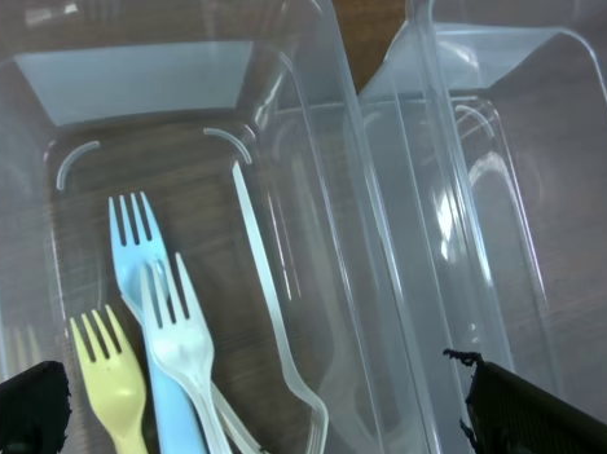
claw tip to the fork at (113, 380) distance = 12 cm
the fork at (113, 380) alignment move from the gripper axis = left: 7 cm, then down: 7 cm
